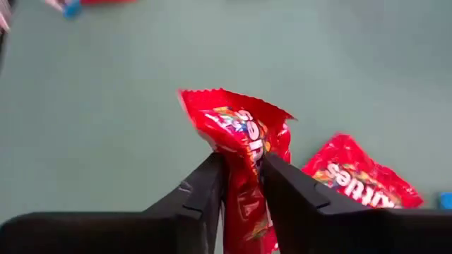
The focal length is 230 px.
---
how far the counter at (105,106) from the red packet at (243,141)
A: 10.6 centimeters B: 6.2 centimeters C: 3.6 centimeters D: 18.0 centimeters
D
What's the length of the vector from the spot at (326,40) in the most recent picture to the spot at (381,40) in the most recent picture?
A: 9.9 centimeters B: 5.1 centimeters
B
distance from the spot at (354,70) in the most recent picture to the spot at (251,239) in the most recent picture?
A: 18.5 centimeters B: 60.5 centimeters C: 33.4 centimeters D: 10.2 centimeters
A
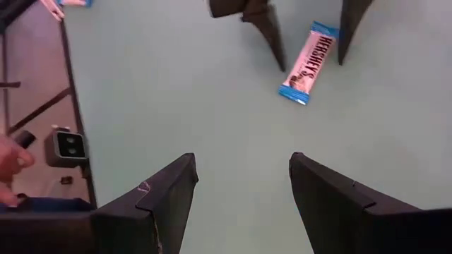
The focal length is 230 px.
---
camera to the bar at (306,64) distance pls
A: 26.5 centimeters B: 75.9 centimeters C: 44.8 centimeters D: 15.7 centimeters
A
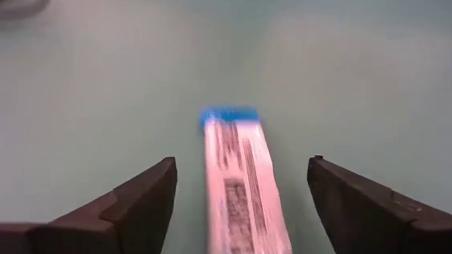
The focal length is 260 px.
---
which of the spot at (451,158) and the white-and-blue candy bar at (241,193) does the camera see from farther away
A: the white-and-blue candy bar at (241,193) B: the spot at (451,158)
B
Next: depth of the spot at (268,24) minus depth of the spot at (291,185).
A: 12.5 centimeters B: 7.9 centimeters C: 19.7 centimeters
A
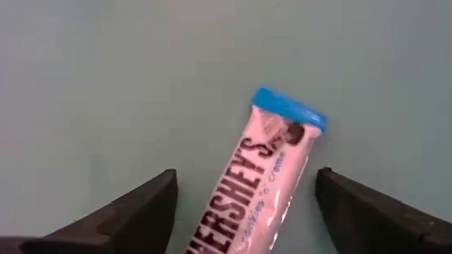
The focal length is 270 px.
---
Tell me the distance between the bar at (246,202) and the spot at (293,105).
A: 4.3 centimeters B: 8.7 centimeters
A
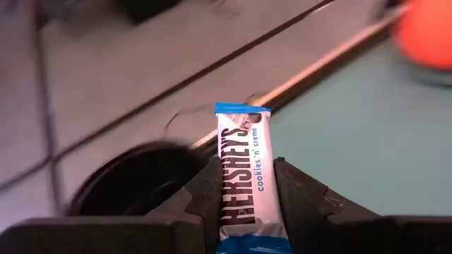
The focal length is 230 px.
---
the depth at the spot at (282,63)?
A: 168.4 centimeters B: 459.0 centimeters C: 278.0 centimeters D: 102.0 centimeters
A
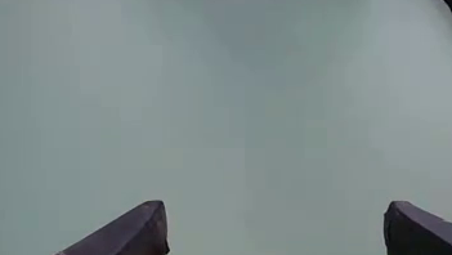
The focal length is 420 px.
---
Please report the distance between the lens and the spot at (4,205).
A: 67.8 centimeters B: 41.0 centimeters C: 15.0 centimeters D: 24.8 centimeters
B
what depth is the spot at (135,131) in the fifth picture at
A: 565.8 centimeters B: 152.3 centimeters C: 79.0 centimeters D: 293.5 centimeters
B
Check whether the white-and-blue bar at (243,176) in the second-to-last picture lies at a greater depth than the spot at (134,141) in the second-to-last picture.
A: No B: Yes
A
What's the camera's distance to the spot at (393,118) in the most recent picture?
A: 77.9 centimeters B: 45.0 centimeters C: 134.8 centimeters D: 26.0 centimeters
B
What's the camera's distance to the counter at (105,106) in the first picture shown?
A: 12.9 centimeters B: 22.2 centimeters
B
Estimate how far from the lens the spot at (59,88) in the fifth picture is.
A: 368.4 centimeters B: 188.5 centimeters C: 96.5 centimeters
B
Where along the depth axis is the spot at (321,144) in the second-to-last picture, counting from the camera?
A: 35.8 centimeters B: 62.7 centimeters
A
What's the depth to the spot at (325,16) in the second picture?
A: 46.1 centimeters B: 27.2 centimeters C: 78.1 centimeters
B
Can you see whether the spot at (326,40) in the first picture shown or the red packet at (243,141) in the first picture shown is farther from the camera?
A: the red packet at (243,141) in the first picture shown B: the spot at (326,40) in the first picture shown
B
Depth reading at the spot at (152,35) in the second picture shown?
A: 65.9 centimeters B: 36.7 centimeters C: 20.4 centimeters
B
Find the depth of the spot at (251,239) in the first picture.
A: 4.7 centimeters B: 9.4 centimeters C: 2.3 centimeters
B
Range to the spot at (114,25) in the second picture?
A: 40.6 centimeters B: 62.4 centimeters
A
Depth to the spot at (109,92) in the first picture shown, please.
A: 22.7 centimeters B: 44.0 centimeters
A
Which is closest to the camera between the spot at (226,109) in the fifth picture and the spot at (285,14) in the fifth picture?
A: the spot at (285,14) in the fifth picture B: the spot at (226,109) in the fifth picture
B
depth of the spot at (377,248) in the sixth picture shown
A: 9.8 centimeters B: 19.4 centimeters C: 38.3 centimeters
C
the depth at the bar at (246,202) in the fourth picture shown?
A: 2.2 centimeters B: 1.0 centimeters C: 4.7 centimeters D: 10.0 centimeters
D
